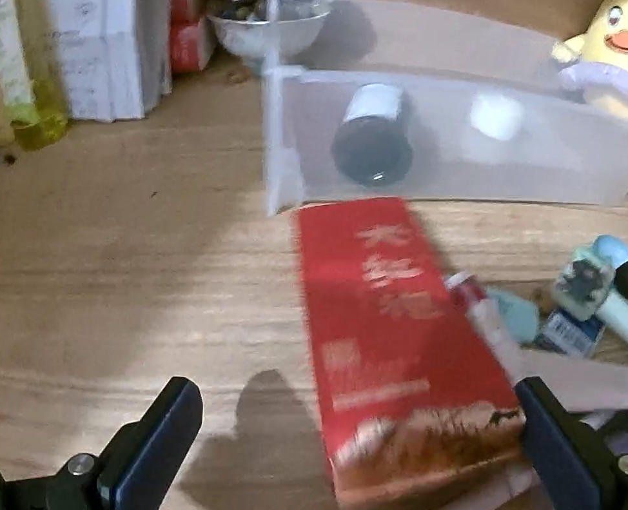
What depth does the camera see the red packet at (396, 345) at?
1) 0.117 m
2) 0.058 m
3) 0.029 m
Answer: 1
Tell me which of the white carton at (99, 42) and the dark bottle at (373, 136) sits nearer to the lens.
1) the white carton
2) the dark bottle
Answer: 2
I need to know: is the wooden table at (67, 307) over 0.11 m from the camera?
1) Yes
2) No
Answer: 1
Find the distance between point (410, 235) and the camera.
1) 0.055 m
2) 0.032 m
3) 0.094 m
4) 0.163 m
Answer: 4
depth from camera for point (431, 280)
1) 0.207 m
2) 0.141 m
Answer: 2
